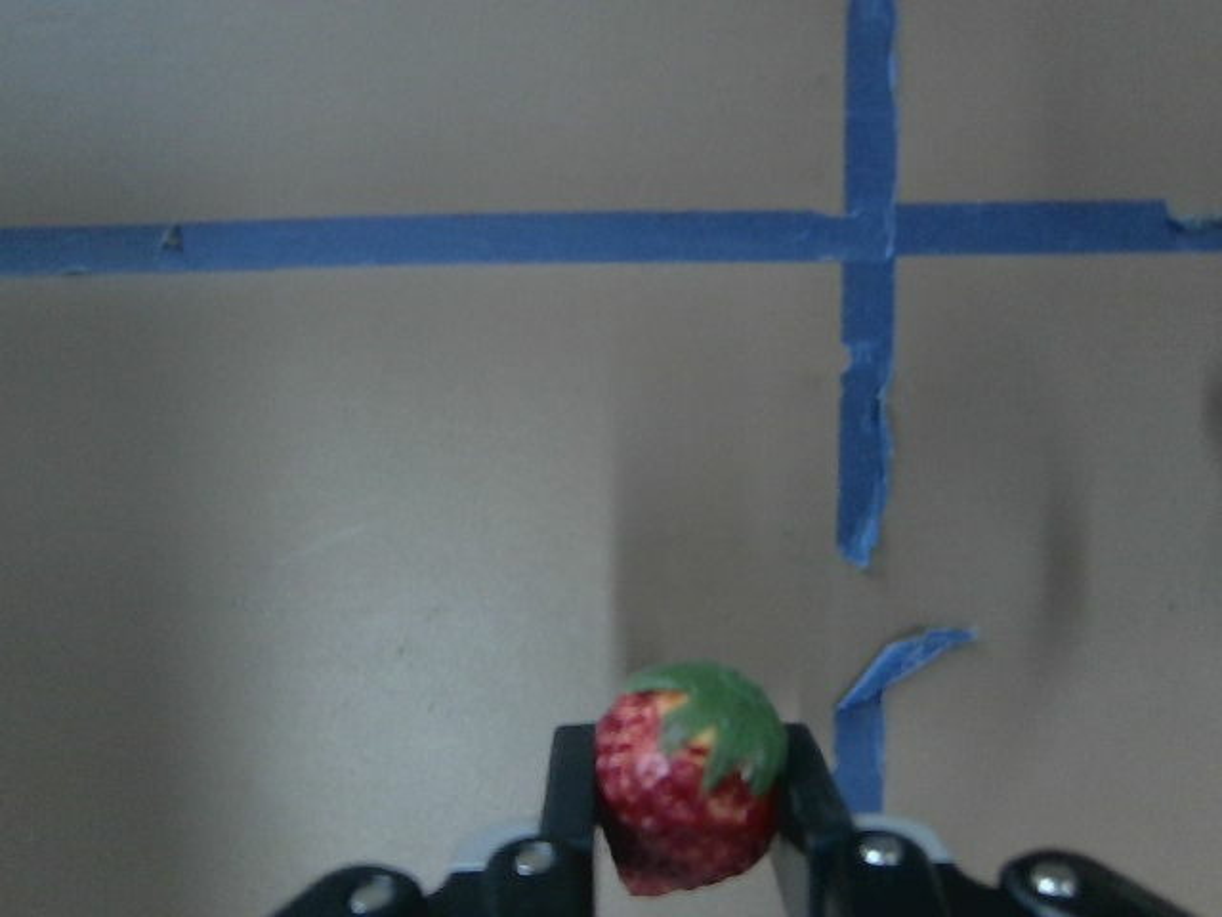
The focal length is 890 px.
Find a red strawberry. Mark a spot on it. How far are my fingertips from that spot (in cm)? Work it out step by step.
Where the fingertips would meet: at (681, 780), depth ~ 16.0 cm
Red strawberry: at (690, 746), depth ~ 13.3 cm
Forward = object depth - fingertip depth = 13.3 - 16.0 = -2.7 cm
Right of the fingertips ~ -0.1 cm
Down from the fingertips ~ -1.5 cm
Total distance = sqrt(forward**2 + right**2 + down**2) = sqrt((-2.7)**2 + (-0.1)**2 + (-1.5)**2) = 3.1 cm
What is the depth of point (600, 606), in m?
0.18
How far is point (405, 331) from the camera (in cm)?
17.6
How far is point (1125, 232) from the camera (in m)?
0.16
